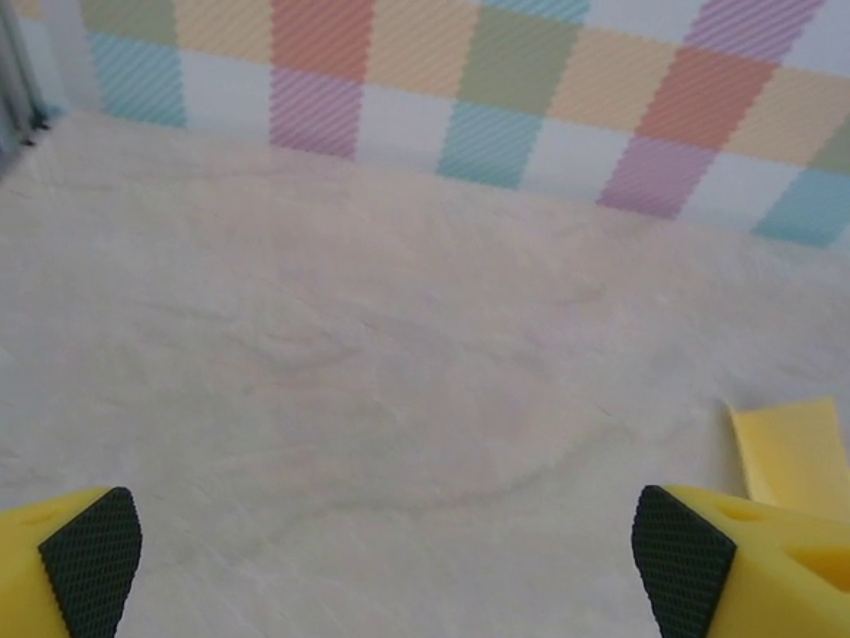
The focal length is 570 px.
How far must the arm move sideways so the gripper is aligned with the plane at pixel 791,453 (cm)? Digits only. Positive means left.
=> -28.3
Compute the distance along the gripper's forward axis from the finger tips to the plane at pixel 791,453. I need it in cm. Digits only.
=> 23.2
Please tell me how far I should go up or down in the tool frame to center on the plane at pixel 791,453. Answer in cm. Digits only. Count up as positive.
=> -19.1
